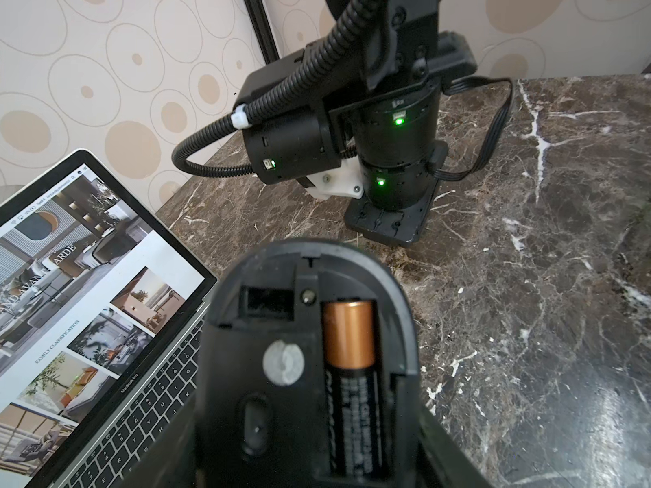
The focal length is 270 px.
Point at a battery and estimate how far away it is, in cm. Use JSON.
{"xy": [347, 317], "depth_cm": 6.9}
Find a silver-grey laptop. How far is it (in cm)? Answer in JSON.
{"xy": [62, 299], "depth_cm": 27.3}
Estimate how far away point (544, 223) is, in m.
0.291
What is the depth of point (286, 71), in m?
0.159
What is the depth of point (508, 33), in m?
0.472
